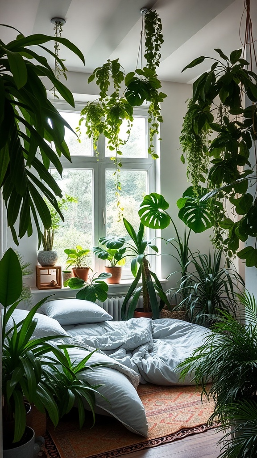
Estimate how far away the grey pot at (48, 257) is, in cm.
405.5
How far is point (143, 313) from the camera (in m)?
4.230
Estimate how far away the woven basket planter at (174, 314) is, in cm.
413.7
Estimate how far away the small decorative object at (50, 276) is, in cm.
416.8
